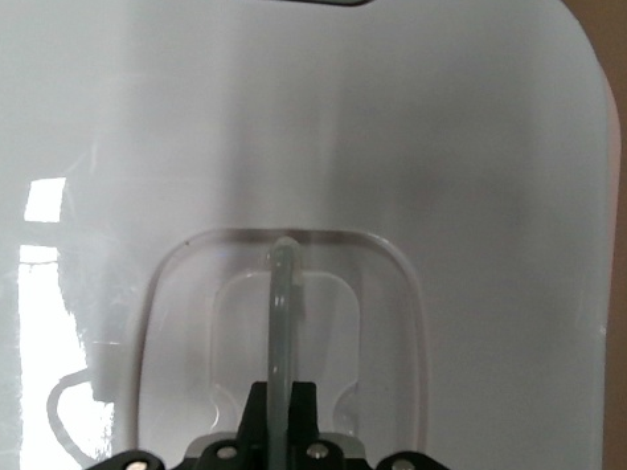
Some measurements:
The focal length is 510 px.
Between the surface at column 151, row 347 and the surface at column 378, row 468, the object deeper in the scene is the surface at column 151, row 347.
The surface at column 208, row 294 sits 19 centimetres from the camera.
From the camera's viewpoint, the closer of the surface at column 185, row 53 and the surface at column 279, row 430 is the surface at column 279, row 430.
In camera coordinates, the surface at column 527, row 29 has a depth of 20 centimetres.
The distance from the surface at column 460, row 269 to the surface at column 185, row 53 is 13 centimetres.
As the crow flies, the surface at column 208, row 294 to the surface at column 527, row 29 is 16 centimetres.
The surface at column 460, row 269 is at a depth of 20 centimetres.
